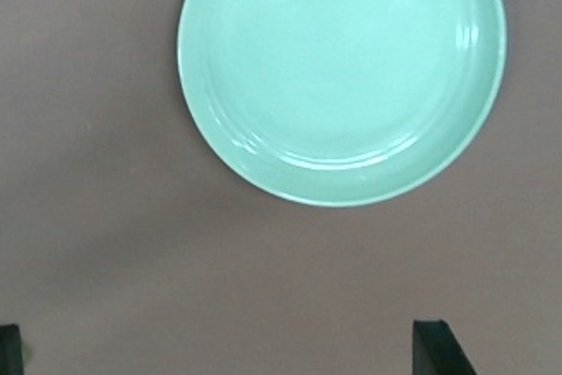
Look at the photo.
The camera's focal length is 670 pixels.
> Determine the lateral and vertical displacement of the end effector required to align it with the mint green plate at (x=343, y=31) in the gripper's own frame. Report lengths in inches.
To line the gripper up with the mint green plate at (x=343, y=31) in its own frame, it should move 2.6 in right and 2.7 in up.
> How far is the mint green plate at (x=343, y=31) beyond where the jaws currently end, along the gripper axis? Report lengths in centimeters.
The mint green plate at (x=343, y=31) is 26.3 cm ahead.
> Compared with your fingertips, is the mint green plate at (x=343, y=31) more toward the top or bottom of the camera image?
The mint green plate at (x=343, y=31) is nearer the top of the camera image than the fingertips.
